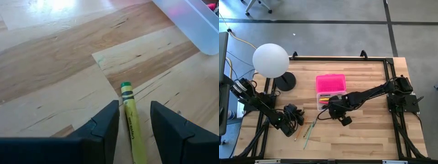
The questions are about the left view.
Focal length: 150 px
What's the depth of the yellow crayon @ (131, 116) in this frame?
Its depth is about 9.9 cm.
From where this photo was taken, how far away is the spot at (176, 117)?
Roughly 7.4 cm from the viewpoint.
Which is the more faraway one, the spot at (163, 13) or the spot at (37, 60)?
Looks like the spot at (163, 13).
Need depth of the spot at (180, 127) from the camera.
6.4 cm.
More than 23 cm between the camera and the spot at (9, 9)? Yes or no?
No
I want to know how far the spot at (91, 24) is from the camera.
That's 13.1 cm.
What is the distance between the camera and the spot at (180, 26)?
15.2 cm or so.
